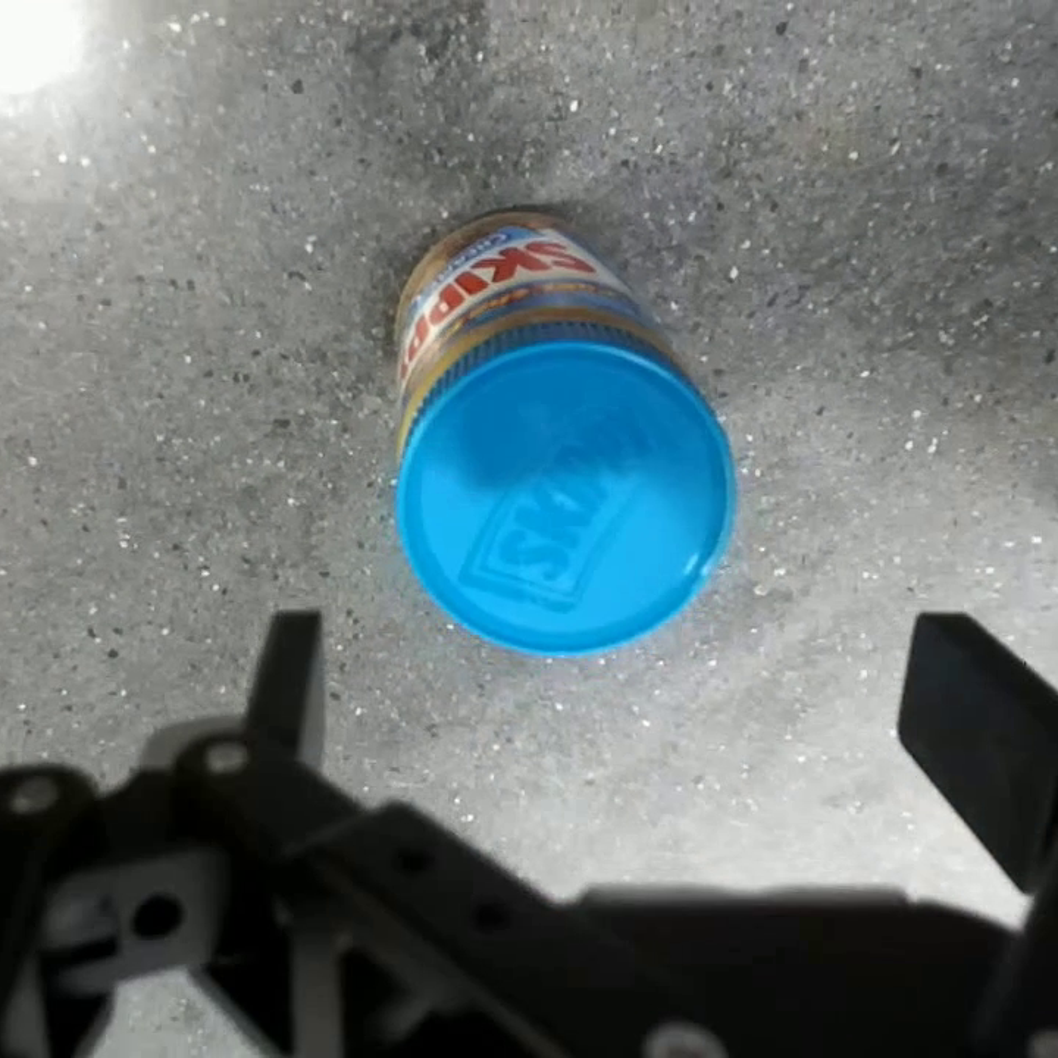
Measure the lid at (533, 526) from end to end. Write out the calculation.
Actual size ≈ 7.1 cm
Opposite edges: (452, 616), (675, 371)
Apparent size = sqrt((675 - 452)^2 + (616 - 371)^2) = 331 px
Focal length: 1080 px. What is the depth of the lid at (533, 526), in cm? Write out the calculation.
Depth = focal length * actual size / apparent size = 1080 * 7.1 / 331 = 23.2 cm
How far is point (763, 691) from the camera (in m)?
0.43
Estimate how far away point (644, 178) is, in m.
0.33
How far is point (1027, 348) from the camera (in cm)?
36.4
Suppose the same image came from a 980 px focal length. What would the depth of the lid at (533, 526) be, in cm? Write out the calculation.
Depth = focal length * actual size / apparent size = 980 * 7.1 / 331 = 21.0 cm
